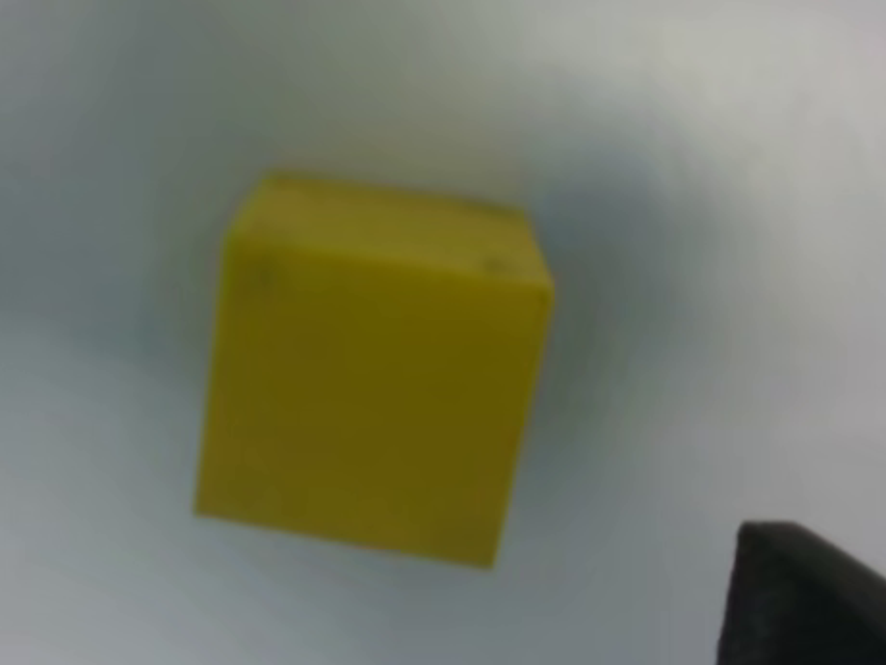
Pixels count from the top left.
From the viewpoint of this photo, the yellow block at (382, 315) is 15.2 centimetres away.
Width-wise, the yellow block at (382, 315) comes in at 4.3 centimetres.
